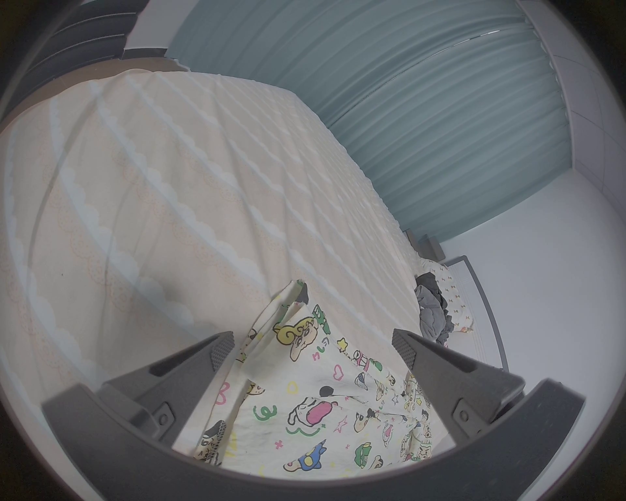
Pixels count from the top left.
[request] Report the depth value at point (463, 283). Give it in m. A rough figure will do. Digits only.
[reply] 1.24
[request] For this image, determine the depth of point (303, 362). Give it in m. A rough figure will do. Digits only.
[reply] 0.15
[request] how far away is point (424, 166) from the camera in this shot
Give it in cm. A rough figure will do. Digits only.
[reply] 114
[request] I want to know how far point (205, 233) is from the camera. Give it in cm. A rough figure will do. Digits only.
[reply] 15
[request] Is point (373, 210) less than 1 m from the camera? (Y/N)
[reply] Y
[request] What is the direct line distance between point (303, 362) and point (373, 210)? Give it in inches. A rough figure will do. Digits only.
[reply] 29
